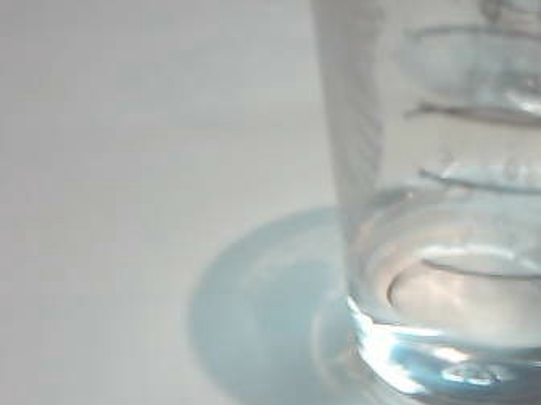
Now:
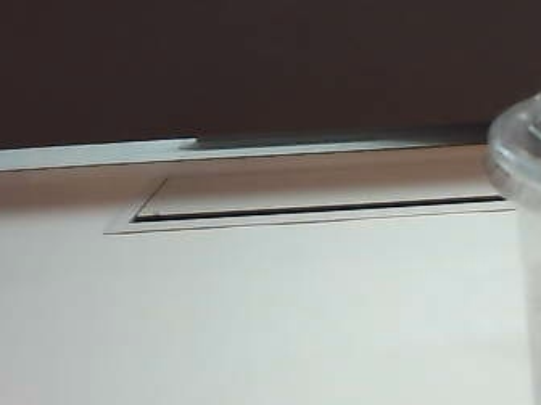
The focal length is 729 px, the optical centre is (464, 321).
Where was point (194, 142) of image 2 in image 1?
out of view
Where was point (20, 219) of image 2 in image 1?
out of view
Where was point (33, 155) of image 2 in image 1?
out of view
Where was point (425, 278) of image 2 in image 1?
[122, 54]
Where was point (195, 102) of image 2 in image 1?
out of view
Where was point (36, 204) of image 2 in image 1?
out of view
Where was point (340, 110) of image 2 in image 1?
out of view
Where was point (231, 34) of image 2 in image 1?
out of view
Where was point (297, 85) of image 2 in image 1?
out of view
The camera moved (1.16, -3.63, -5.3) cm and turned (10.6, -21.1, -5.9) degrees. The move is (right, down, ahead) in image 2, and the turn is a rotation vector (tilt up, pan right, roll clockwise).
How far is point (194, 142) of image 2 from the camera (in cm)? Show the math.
Match in image 1: out of view, so can't triangulate
Estimated depth: about 63.3 cm
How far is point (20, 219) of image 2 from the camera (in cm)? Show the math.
Match in image 1: out of view, so can't triangulate
Estimated depth: about 54.4 cm
